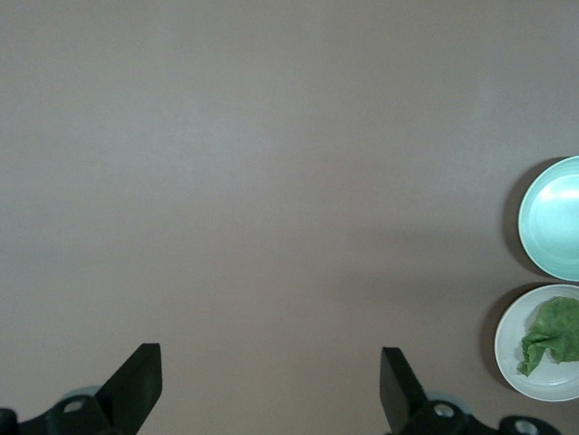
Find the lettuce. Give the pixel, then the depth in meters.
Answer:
(557, 331), 0.599 meters

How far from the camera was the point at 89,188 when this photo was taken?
630mm

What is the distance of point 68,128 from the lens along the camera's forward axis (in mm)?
623

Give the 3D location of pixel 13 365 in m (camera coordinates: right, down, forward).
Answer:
(-0.492, 0.263, 0.662)

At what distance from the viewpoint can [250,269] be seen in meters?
0.63

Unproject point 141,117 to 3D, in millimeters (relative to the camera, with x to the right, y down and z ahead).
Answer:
(-243, -164, 616)

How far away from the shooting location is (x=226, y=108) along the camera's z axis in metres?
0.61

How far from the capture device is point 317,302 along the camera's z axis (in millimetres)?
628

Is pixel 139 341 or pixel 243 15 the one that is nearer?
pixel 243 15

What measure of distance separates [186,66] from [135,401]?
580 mm

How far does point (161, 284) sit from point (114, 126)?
10.74 inches

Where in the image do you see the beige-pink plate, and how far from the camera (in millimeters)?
[512, 360], 609 millimeters

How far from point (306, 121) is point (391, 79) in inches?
5.86

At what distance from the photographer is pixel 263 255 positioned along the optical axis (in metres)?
0.63

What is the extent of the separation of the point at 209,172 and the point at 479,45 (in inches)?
18.59

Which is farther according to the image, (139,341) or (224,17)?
(139,341)

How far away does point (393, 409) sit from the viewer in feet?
0.42

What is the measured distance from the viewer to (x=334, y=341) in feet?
2.07
